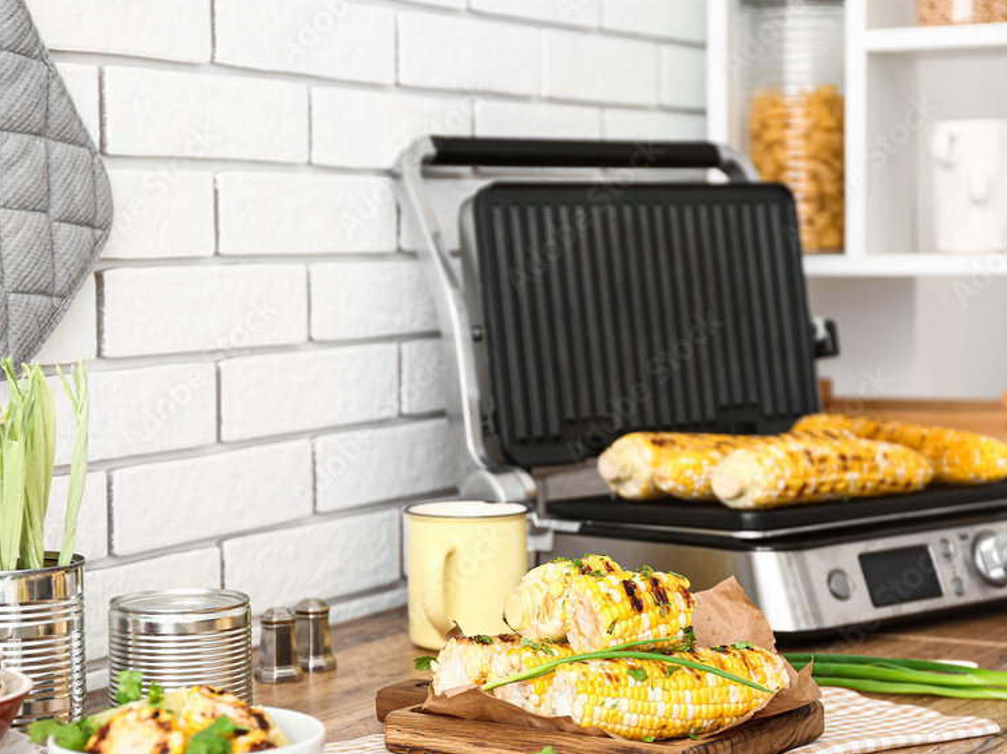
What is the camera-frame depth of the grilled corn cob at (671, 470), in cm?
229.5
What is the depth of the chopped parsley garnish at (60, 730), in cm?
173.7
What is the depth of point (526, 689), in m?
1.875
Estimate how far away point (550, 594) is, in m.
1.909
